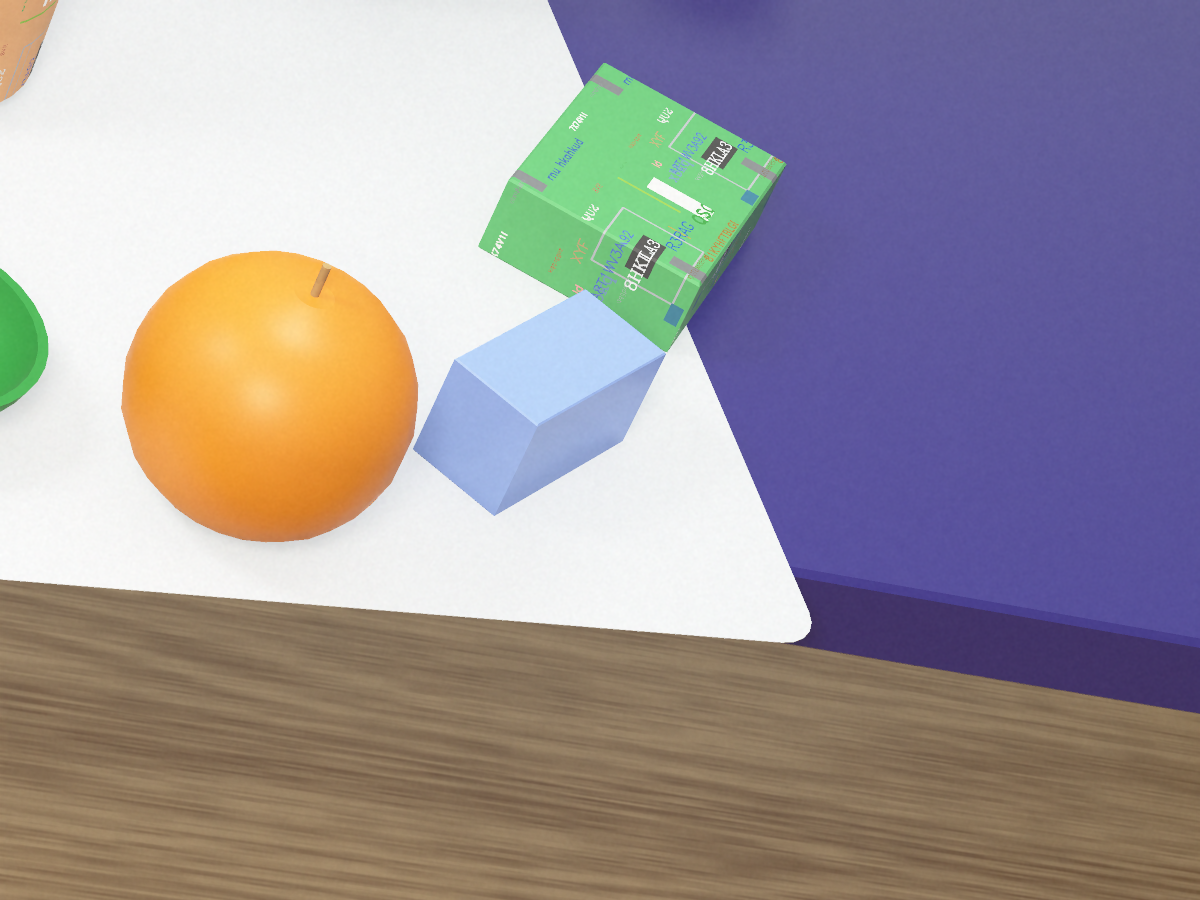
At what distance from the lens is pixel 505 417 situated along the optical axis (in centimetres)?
132.5

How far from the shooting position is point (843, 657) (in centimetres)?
252.7

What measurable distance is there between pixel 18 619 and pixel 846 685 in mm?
466

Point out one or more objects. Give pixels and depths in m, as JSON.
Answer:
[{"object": "block", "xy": [538, 401], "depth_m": 1.328}]

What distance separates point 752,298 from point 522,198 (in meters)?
0.091

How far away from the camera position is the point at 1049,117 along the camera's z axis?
1623 millimetres

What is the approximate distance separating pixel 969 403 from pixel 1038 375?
37 millimetres

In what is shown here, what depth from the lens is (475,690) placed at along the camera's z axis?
2.393 metres

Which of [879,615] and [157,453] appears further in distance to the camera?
[879,615]

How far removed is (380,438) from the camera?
1.259 meters

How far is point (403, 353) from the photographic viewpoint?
4.175 feet

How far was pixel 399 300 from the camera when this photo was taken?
4.598ft

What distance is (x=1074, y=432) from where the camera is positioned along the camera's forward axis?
58.38 inches

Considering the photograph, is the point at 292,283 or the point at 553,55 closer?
the point at 292,283

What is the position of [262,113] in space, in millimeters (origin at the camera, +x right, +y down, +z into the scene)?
(-104, -103, 1448)

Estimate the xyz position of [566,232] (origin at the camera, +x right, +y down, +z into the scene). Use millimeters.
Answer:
(-10, -66, 1423)

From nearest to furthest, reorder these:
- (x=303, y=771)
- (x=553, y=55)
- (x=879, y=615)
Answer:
1. (x=879, y=615)
2. (x=553, y=55)
3. (x=303, y=771)

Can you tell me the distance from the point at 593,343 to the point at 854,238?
18.5cm
